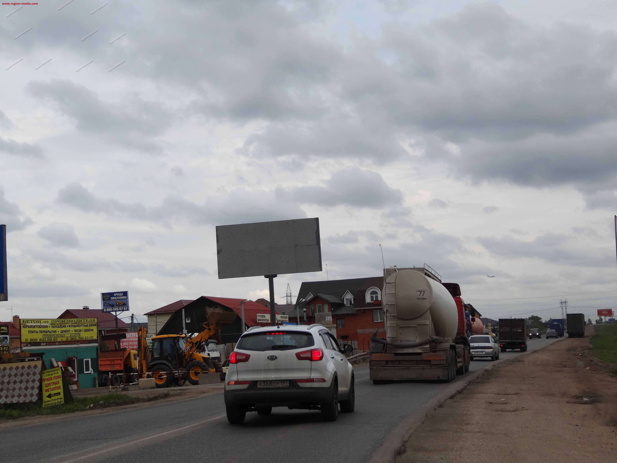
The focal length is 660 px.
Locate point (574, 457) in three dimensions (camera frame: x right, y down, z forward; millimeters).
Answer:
(3377, 2862, 8414)

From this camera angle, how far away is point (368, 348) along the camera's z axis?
5812cm

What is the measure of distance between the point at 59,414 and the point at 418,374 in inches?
428

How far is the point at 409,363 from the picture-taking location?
21.7 metres

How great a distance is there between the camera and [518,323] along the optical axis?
55.0 meters

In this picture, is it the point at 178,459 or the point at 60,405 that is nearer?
the point at 178,459

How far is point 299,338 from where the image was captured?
452 inches

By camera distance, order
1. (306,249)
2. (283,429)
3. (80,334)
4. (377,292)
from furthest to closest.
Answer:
(377,292), (80,334), (306,249), (283,429)

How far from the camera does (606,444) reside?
31.1 feet

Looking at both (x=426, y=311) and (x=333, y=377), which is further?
(x=426, y=311)

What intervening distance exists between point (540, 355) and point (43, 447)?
3795 centimetres

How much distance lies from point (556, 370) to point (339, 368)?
60.8 ft

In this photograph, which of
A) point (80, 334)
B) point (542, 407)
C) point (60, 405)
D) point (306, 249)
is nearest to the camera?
point (542, 407)

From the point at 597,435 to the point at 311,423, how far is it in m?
4.63

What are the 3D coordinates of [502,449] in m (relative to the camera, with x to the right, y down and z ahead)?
(2.61, 2.92, 8.89)

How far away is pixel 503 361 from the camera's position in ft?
123

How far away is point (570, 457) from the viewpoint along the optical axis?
27.5 ft

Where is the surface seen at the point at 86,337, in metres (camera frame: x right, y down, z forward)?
(-15.65, 7.45, 46.62)

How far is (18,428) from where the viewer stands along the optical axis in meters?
13.8

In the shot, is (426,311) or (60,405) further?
(426,311)

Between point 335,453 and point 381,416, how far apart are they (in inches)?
172

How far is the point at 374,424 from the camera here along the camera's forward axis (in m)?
11.3

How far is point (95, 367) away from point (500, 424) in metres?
40.5
